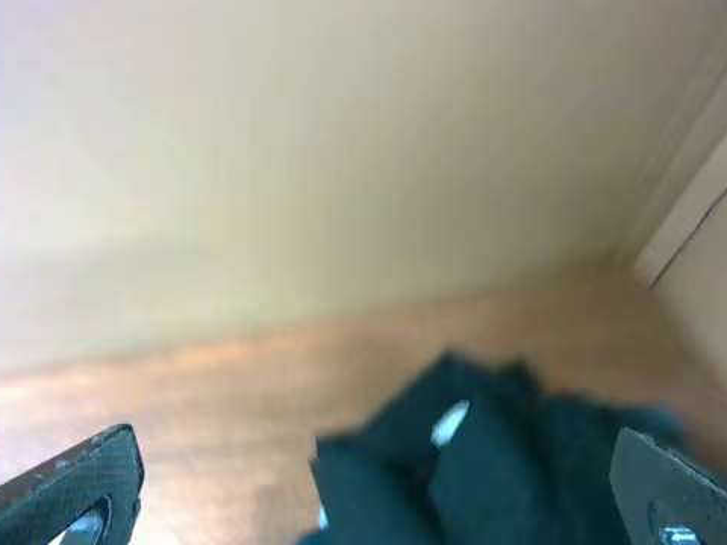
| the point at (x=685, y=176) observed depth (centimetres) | 43.5 |
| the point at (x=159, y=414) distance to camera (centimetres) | 45.6 |
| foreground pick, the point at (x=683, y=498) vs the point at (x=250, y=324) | point at (x=683, y=498) |
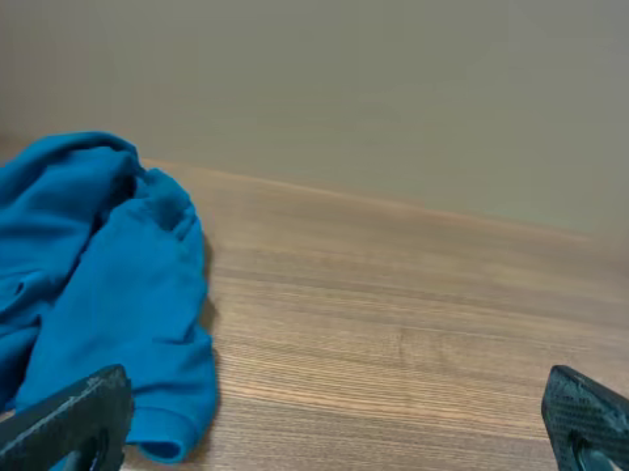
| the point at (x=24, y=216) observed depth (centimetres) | 32.8 |
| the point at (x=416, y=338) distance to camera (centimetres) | 37.5 |
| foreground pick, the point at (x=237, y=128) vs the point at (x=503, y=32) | point at (x=503, y=32) |
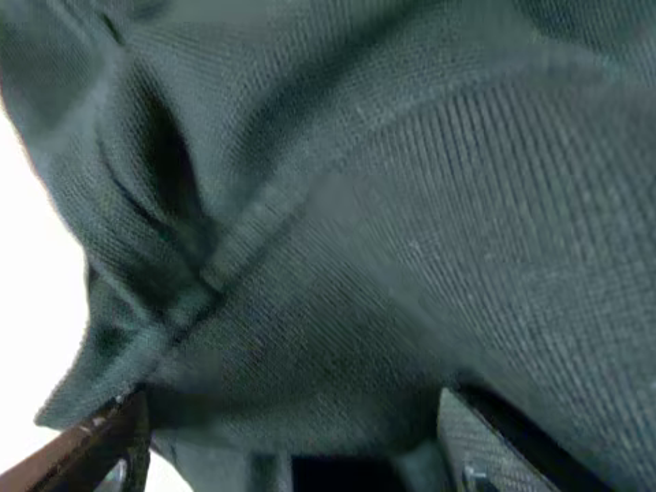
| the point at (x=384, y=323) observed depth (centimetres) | 8.9 |
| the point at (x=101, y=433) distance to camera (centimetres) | 6.8 |
